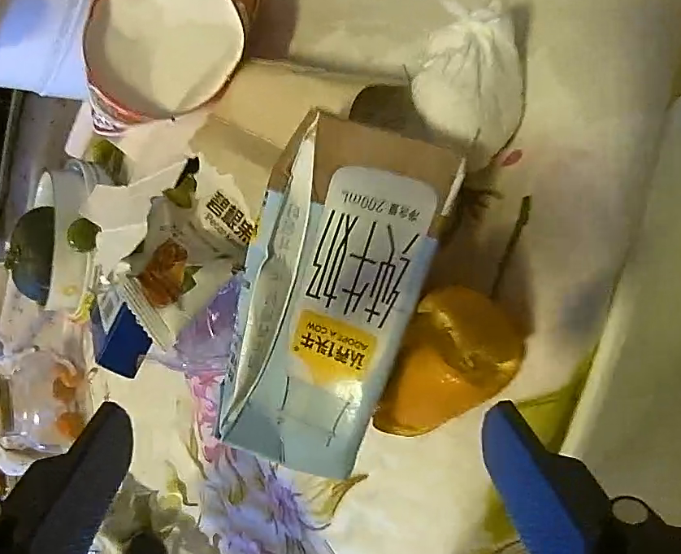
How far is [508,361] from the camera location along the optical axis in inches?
5.96

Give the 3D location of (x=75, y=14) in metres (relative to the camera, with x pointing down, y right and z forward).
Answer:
(-0.176, -0.173, 0.266)

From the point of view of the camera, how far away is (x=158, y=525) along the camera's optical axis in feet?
0.73

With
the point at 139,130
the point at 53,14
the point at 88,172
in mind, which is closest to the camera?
the point at 53,14

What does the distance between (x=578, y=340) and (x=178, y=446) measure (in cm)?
32.3

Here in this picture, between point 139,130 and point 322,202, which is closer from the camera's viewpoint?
point 322,202

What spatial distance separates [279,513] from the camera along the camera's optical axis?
0.884 feet

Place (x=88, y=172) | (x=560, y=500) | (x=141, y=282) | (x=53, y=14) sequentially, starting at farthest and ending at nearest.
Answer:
(x=88, y=172), (x=53, y=14), (x=141, y=282), (x=560, y=500)

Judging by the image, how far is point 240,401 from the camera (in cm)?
16.3

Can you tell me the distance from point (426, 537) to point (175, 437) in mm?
254

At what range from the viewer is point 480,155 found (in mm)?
160

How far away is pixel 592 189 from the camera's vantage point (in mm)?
146

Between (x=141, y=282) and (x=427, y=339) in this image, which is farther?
(x=141, y=282)

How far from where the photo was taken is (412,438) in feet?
0.65

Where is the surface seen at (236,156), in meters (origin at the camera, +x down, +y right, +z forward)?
(-0.053, -0.045, 0.214)

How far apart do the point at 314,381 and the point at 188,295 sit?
7.1cm

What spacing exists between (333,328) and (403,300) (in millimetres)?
24

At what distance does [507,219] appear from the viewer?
0.17 meters

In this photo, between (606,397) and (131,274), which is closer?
(606,397)

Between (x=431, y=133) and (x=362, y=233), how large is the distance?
4.1 centimetres

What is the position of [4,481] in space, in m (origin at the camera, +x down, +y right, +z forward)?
(0.424, -0.685, 0.799)

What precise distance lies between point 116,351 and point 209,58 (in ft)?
0.55

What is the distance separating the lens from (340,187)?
0.15 meters
